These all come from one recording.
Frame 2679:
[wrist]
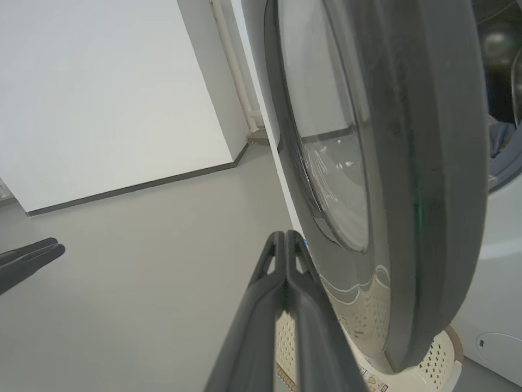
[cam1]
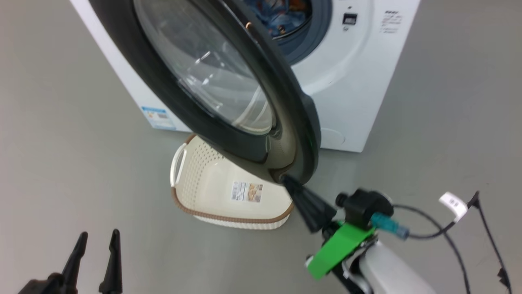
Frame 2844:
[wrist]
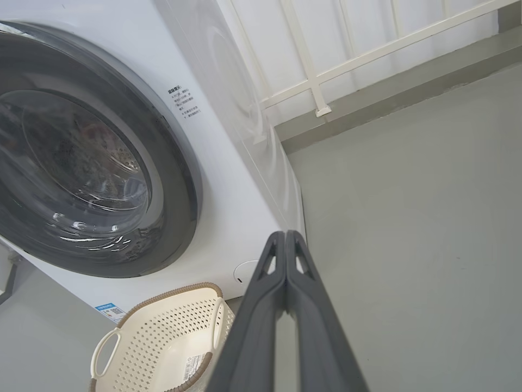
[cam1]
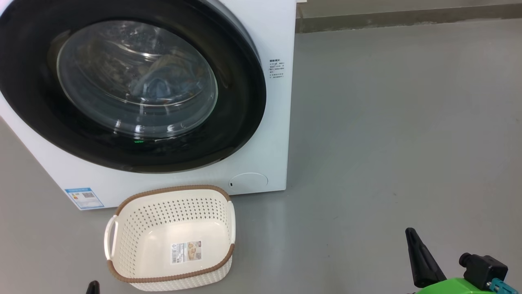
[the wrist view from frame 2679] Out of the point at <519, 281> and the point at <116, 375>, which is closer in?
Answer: the point at <519, 281>
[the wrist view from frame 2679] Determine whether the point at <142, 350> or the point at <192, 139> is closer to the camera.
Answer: the point at <142, 350>
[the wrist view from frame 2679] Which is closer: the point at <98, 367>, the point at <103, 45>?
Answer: the point at <98, 367>
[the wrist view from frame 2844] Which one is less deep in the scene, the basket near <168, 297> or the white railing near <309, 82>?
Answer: the basket
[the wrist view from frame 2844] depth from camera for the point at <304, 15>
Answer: 97.5 cm
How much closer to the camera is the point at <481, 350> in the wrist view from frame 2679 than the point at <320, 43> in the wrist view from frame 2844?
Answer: 65.2 cm
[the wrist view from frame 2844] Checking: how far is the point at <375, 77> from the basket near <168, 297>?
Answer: 114.2 cm
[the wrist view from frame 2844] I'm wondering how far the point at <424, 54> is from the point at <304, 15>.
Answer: 54.1 cm
